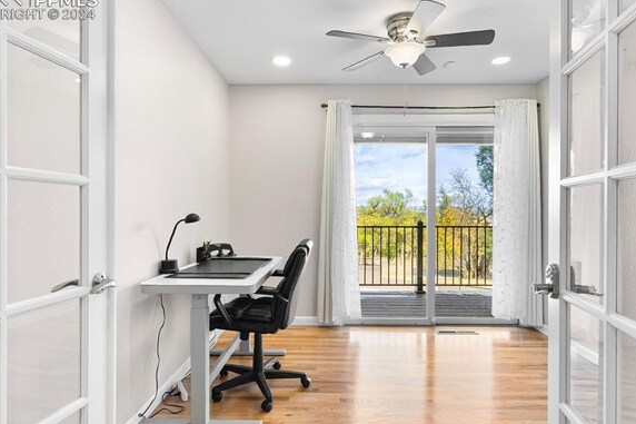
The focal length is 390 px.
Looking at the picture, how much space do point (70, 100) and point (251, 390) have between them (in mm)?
2221

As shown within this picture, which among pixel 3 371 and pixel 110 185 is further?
pixel 110 185

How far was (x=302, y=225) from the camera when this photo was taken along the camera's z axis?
4325 mm

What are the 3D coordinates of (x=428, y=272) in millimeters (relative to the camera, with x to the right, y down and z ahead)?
(1232, 670, 4333)

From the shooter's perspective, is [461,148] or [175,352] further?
[461,148]

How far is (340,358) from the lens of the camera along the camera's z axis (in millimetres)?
3300

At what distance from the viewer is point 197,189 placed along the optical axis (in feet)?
10.8

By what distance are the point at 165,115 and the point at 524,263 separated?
147 inches

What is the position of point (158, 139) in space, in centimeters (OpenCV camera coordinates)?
(-104, -47, 255)

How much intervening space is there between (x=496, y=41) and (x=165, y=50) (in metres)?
2.60

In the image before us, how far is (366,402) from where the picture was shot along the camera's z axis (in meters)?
2.53

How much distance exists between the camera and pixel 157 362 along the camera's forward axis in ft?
8.36

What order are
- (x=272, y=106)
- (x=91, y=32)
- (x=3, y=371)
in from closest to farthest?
1. (x=3, y=371)
2. (x=91, y=32)
3. (x=272, y=106)

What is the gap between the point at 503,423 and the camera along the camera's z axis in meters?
2.29

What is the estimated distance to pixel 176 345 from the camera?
2.87m

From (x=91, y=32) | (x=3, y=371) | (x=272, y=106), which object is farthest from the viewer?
(x=272, y=106)

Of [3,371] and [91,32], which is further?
[91,32]

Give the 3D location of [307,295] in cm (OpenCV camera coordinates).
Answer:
(-12, 93, 432)

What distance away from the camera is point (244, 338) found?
3013mm

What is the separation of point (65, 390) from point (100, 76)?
103 centimetres

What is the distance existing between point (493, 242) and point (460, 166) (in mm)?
907

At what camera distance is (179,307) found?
9.65 feet

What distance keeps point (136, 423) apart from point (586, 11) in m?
2.77
